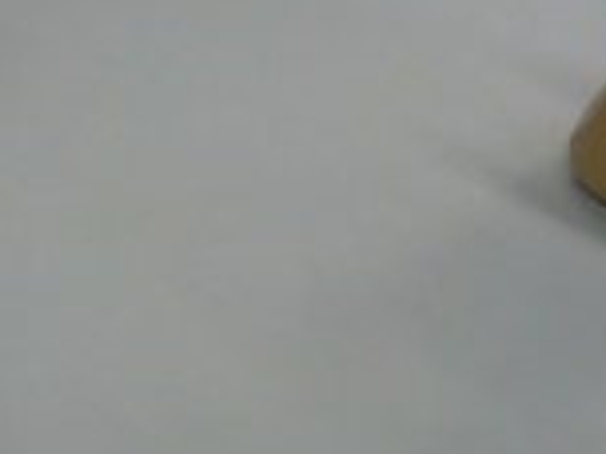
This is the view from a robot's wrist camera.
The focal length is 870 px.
How far away from the viewer does the spot at pixel (53, 440) sit? Report lengths in centimetres. Answer: approximately 23.8 centimeters
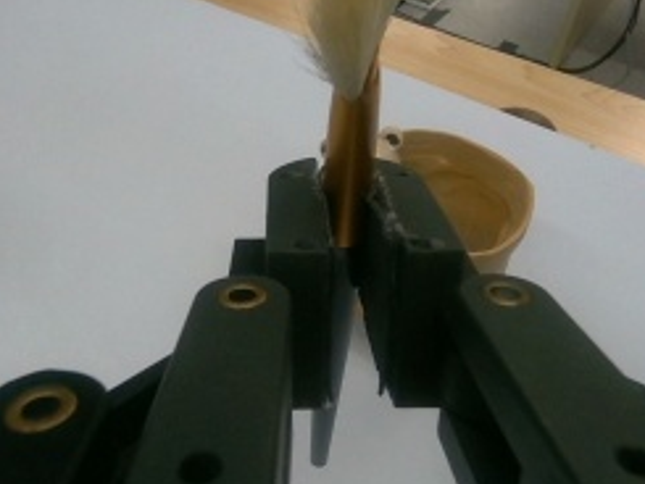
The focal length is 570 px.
How far away from the viewer does the cup at (485, 190) sit? Report lengths in centimetres. Answer: approximately 26.5 centimeters
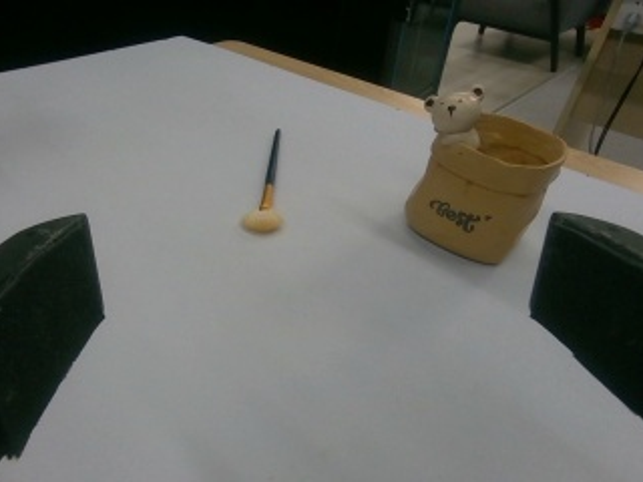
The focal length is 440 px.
How far away from the viewer does the brush at (268, 185) sit? Report lengths in centimetres. Answer: approximately 34.7 centimeters
